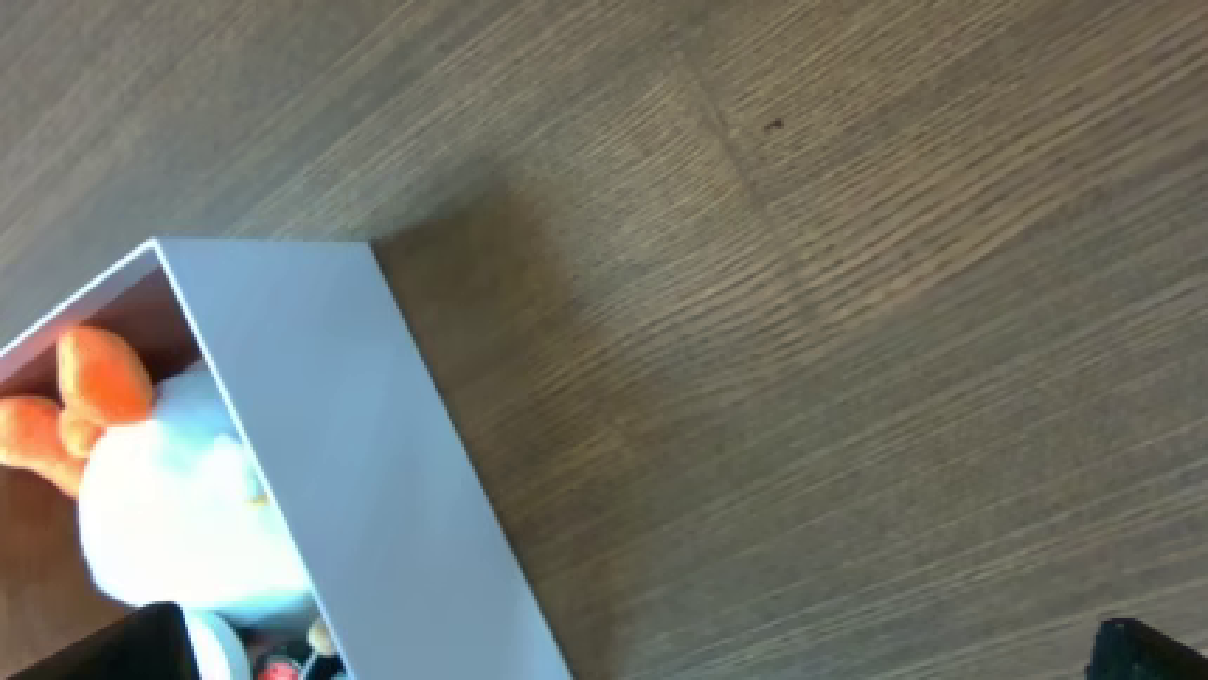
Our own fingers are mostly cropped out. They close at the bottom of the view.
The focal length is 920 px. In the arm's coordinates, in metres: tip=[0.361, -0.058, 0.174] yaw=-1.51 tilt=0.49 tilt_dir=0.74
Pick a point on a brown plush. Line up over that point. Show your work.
Brown plush: at (4, 599)
Where the gripper would land: (857, 404)
Gap right in the picture ≈ -0.258 m
Gap up in the picture ≈ -0.067 m
Picture right, in the arm's axes = (cos(yaw), sin(yaw)) = (cos(-1.51), sin(-1.51)) = (0.061, -0.998)
Picture up, in the arm's axes = (-sin(yaw), cos(yaw)) = (0.998, 0.061)
Move = gap right × picture right + gap up × picture up = -0.258 × (0.061, -0.998) + (-0.067) × (0.998, 0.061) = (-0.083, 0.253) m
Goal = tip + move = (0.361, -0.058) + (-0.083, 0.253) = (0.278, 0.195) m
Distance to move = √((-0.083)² + 0.253²) = 0.266 m
Lined up before the move (within 0.02 m)? 0.266 ≥ 0.02, so no
